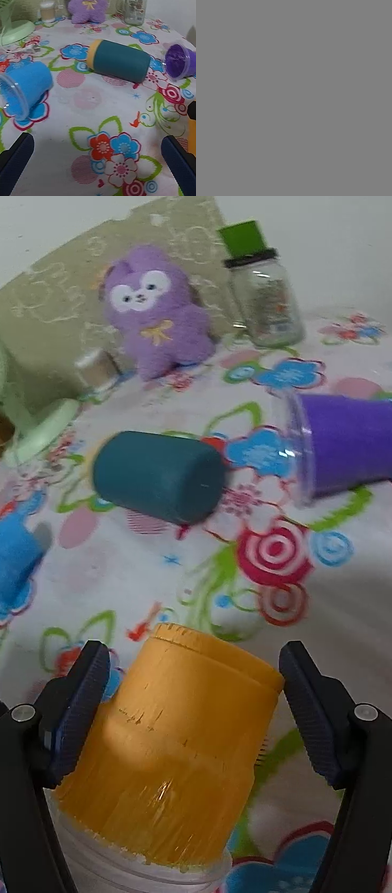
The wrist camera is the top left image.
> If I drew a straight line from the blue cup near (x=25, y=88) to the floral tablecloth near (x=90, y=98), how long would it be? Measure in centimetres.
10.5 centimetres.
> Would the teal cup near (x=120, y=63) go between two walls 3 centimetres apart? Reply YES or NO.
NO.
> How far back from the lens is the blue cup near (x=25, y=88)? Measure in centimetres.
19.1 centimetres.
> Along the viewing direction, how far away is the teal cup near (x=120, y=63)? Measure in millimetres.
256 millimetres.
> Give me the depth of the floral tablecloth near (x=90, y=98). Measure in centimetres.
25.1 centimetres.
